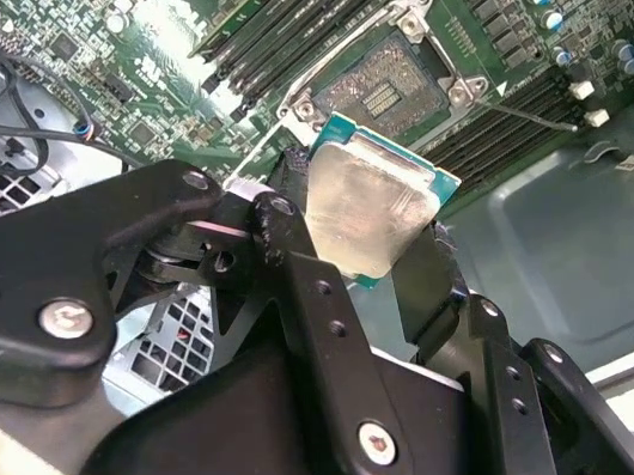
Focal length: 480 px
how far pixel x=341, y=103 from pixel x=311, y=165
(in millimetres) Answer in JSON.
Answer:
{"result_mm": 137}
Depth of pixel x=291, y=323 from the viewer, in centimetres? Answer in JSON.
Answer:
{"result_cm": 8.0}
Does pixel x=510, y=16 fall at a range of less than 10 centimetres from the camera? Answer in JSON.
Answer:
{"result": false}
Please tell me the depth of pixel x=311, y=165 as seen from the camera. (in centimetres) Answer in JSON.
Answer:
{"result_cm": 13.9}
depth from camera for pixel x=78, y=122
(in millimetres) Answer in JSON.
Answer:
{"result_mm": 268}
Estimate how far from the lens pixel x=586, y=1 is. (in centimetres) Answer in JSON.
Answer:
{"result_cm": 23.2}
